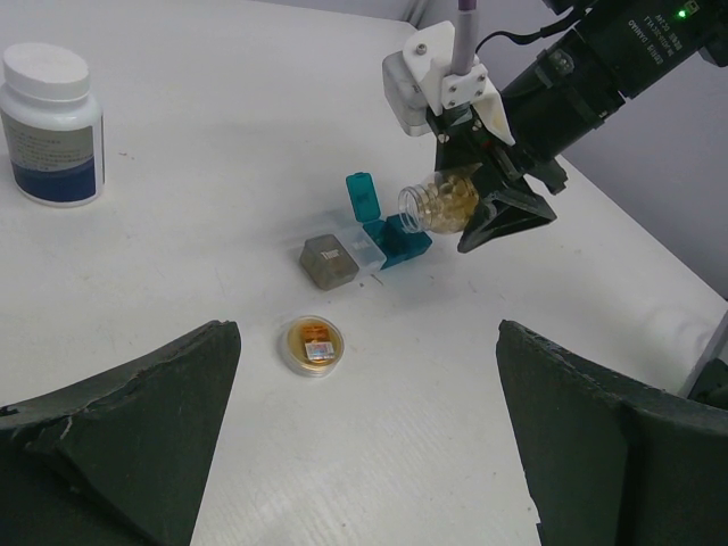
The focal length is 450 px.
Q: Which is closest to the pincers, the dark label or the grey cube-like box seen at (328, 259)?
A: grey cube-like box
Q: How far does the hand have to reach forward to get level with the teal box seen at (398, 241), in cm?
A: 18.1
Q: I'm aiming for the teal box seen at (398, 241): left or right from here?
A: right
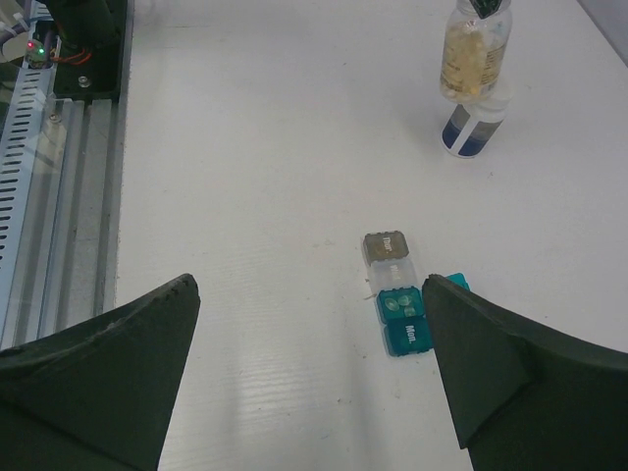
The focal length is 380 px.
Q: Which is closest to the pincers, the grey cube seen at (386, 245) or the metal rail seen at (49, 196)?
A: grey cube
Q: How far does the hand have to reach forward to get level with the teal-blue oblong box seen at (403, 323), in cm?
A: 7.2
Q: I'm aiming for the teal-blue oblong box seen at (403, 323): left or right from here?
A: right
